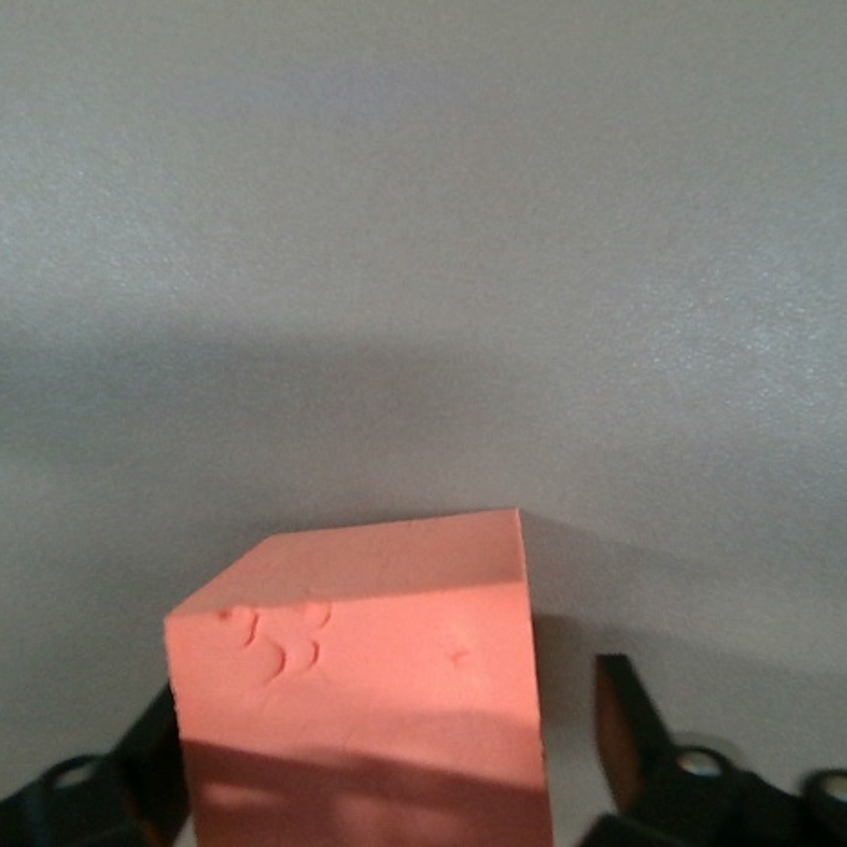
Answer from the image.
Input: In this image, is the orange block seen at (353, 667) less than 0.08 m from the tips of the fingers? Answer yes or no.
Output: yes
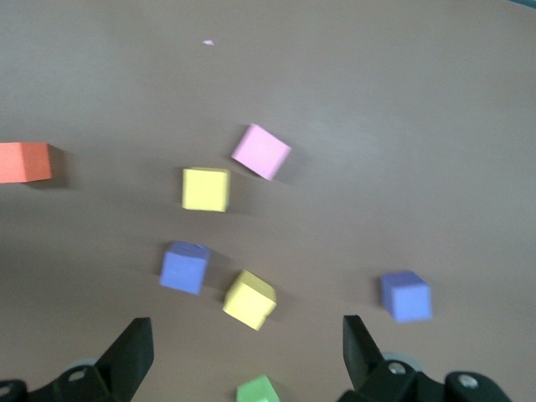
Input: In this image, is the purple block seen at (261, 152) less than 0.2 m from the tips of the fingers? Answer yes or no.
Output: no
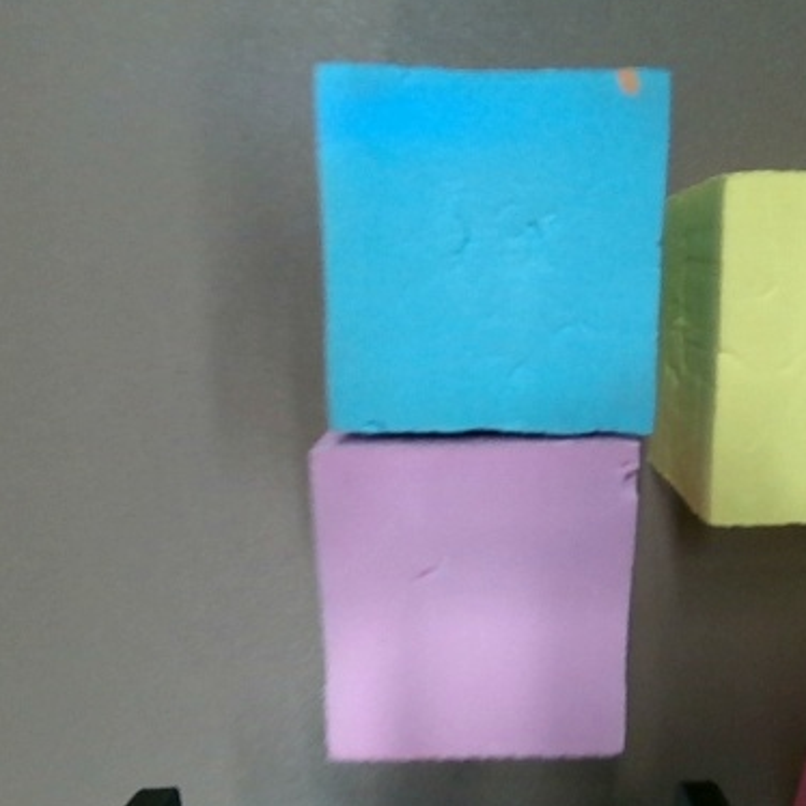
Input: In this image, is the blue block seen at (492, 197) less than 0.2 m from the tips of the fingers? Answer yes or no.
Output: yes
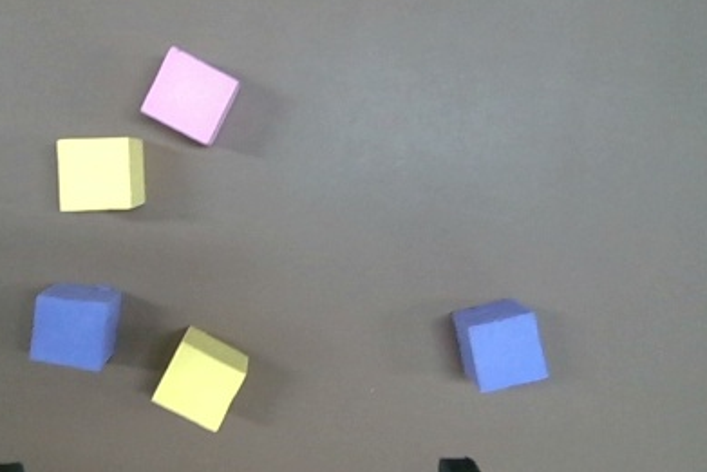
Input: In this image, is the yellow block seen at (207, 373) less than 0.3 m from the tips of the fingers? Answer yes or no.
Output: no
